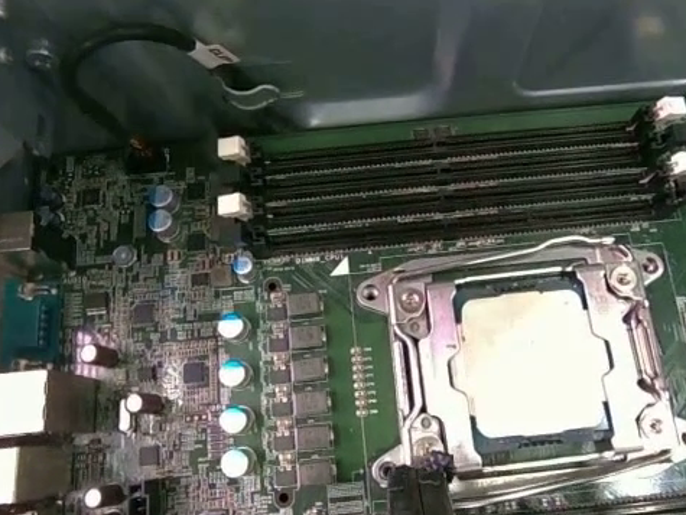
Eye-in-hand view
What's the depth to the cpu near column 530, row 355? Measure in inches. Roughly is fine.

7 inches

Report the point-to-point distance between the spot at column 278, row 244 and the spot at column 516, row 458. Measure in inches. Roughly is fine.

4 inches

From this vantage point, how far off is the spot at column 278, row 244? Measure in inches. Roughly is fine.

8 inches

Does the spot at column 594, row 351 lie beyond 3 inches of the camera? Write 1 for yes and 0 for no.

1

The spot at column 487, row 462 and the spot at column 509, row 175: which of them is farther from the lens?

the spot at column 509, row 175

